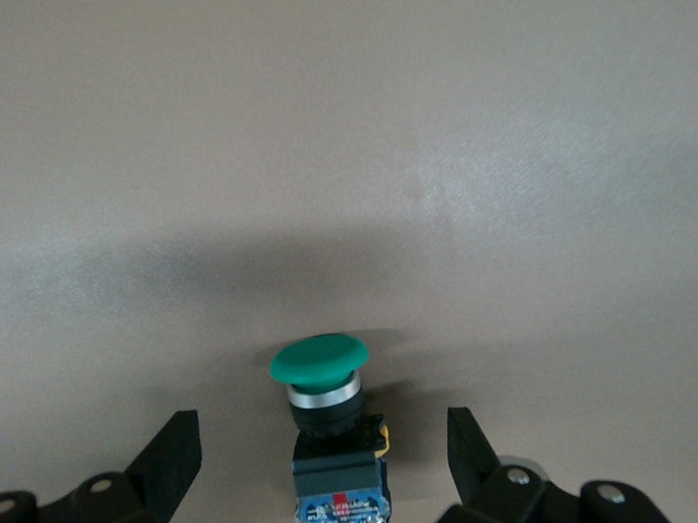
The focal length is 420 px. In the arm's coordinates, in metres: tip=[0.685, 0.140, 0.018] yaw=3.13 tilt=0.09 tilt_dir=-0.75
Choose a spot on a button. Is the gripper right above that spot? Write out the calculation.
Button: pixel (319, 366)
Spot straight below the gripper: (323, 416)
Error right in the image: about -0.001 m
Error up in the image: about 0.020 m
Image right, in the arm's axes = (cos(yaw), sin(yaw)) = (cos(3.13), sin(3.13)) = (-1.000, 0.012)
Image up, in the arm's axes = (-sin(yaw), cos(yaw)) = (-0.012, -1.000)
Move = error right * image right + error up * image up = -0.001 * (-1.000, 0.012) + 0.020 * (-0.012, -1.000) = (0.001, -0.020) m
New position = tip + move = (0.685, 0.140) + (0.001, -0.020) = (0.686, 0.120) m
Length of the move = sqrt(0.001^2 + (-0.020)^2) = 0.02002 m
Lined up (within 0.02 m)? 0.02002 >= 0.02, so no
